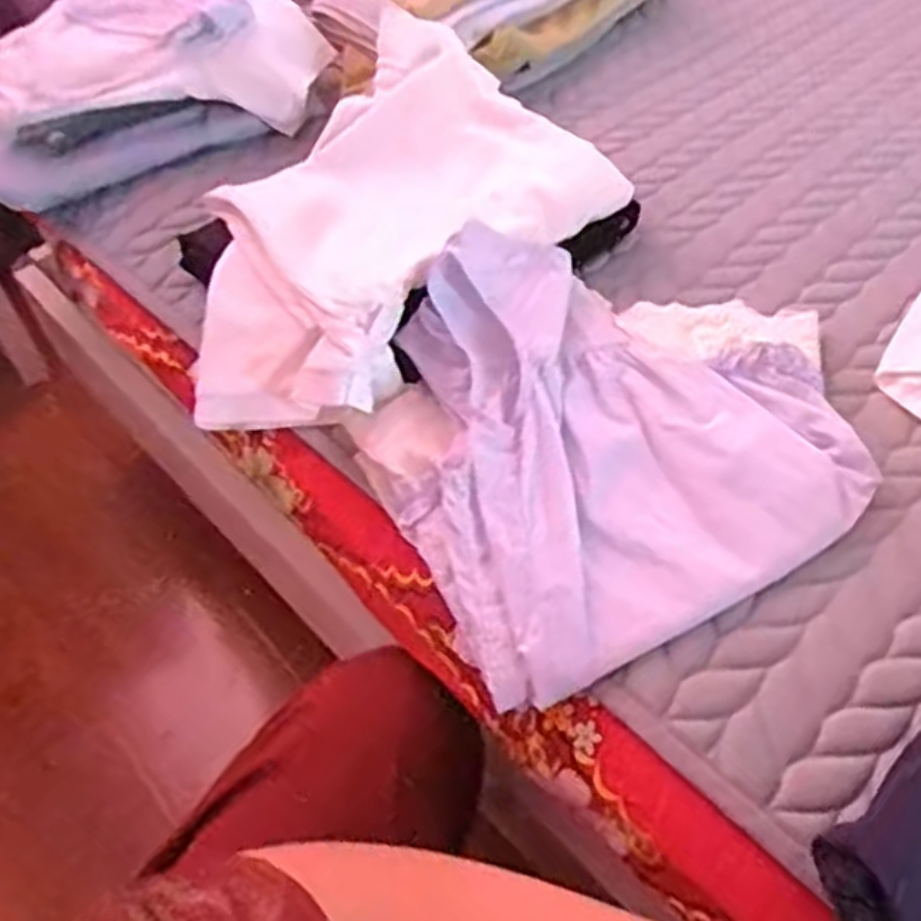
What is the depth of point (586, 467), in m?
0.51
